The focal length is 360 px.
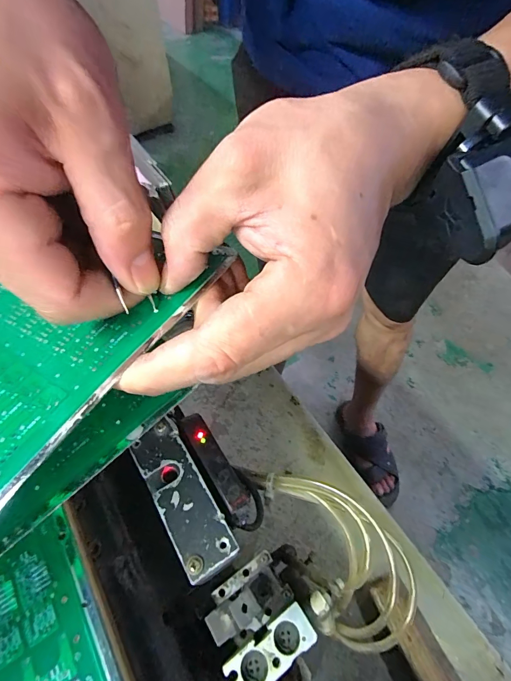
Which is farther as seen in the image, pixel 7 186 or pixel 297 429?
pixel 297 429

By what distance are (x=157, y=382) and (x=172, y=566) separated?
124 mm

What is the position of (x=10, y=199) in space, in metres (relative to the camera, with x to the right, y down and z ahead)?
(-0.074, -0.043, 0.109)

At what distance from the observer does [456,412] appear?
1203mm

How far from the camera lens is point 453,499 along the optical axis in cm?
98.2

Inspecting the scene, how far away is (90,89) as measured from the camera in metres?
0.110

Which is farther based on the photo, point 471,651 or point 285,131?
point 471,651

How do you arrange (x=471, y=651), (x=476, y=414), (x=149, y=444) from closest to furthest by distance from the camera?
(x=149, y=444), (x=471, y=651), (x=476, y=414)

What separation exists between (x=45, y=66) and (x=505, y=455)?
1.296 meters

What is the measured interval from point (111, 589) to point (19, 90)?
189 millimetres

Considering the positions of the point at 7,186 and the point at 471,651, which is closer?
the point at 7,186

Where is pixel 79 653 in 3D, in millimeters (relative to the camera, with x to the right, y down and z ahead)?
(-65, 116, 133)

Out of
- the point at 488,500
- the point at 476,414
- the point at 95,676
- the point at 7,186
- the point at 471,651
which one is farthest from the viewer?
the point at 476,414

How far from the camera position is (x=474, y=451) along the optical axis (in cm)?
107.3

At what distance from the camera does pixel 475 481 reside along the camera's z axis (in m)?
1.005

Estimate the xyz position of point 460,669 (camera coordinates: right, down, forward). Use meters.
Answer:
(0.152, 0.244, 0.266)

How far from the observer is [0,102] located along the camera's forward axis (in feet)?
0.331

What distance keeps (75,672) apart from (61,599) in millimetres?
24

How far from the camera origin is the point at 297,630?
165 mm

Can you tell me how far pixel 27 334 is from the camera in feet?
0.523

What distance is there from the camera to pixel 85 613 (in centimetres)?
14.0

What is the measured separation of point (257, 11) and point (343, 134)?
36.5 cm
